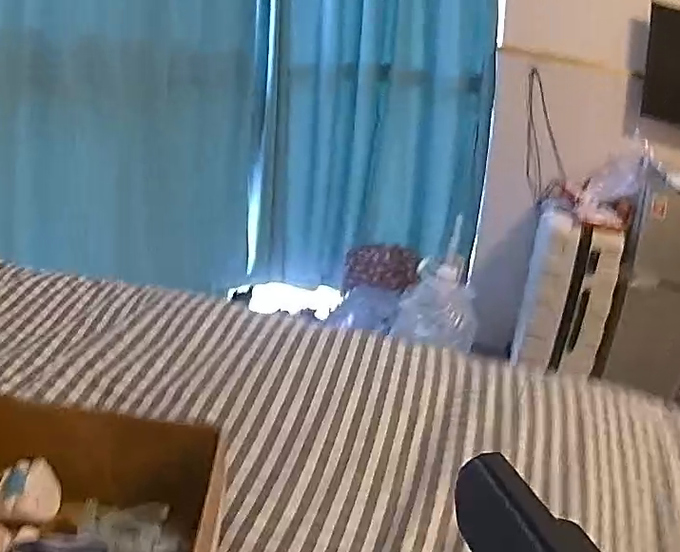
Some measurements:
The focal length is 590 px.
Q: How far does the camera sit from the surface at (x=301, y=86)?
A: 2.21 m.
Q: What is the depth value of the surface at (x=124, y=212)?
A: 1.45 m.
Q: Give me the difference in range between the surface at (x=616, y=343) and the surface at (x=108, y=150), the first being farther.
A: 0.42 m.
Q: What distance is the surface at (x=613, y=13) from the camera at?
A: 1.81 m.
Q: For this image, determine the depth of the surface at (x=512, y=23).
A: 1.94 m.
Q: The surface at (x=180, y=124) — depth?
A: 1.66 m.
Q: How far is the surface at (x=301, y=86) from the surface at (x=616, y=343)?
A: 1.48 m.
